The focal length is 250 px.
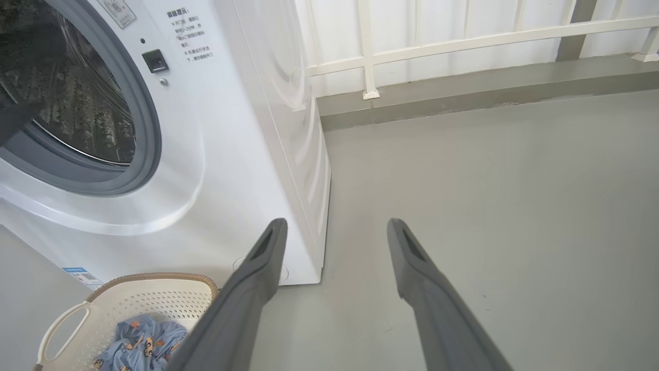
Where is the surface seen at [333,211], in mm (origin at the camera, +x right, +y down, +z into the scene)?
(19, 71, 662)

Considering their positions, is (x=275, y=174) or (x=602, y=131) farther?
(x=602, y=131)

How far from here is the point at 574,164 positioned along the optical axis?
0.61m

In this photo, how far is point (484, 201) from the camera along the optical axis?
0.58 m

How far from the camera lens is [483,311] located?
1.314ft

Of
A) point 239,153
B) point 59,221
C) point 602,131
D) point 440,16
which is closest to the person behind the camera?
point 239,153

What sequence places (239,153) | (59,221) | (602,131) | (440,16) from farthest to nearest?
(440,16), (602,131), (59,221), (239,153)

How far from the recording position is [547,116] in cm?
79.4

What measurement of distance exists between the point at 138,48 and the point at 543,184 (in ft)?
2.60

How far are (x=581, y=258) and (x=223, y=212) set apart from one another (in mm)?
615

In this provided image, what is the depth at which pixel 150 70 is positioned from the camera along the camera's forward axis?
0.867ft

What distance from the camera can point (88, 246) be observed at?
45.4 cm

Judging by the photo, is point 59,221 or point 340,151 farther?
point 340,151

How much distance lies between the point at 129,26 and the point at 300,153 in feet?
0.86

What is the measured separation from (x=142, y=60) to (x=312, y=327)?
1.485 feet

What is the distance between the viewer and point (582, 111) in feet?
2.56

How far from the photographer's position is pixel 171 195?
0.38 m

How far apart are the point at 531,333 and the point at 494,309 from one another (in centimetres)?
5.4

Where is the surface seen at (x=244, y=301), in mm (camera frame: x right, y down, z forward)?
(-21, 30, 64)

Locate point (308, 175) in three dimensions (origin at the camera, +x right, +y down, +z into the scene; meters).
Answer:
(-0.034, -0.016, 0.477)

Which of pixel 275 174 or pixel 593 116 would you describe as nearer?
pixel 275 174

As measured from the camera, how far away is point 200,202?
36.3 centimetres

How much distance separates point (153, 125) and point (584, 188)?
2.732ft
